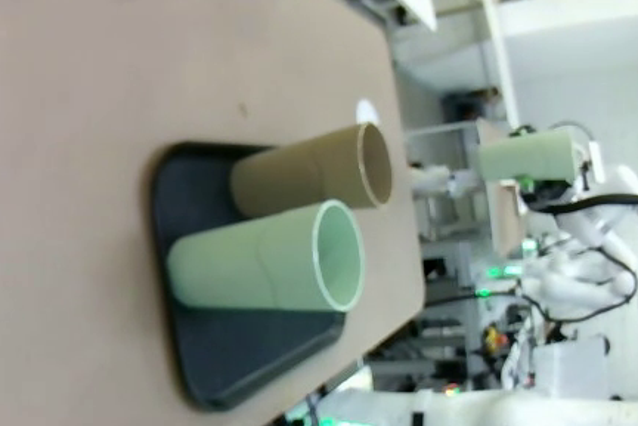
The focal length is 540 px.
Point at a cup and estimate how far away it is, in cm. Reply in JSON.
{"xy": [343, 163], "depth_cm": 49.4}
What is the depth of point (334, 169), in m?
0.498
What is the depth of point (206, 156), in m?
0.535
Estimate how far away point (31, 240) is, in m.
0.356
